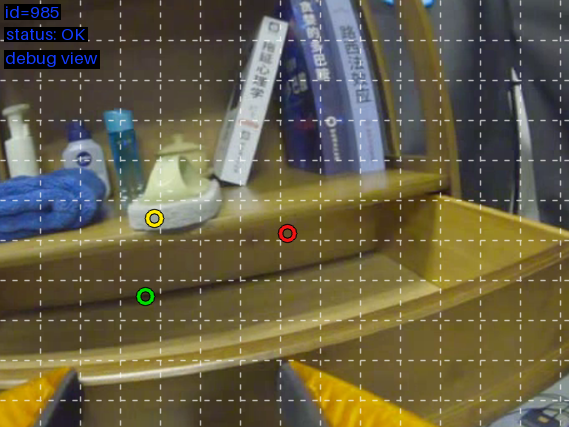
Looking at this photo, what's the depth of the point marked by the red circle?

18.4 in.

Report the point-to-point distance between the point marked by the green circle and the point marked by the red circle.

7.1 in.

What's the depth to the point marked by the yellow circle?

12.0 in.

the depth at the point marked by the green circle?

17.3 in.

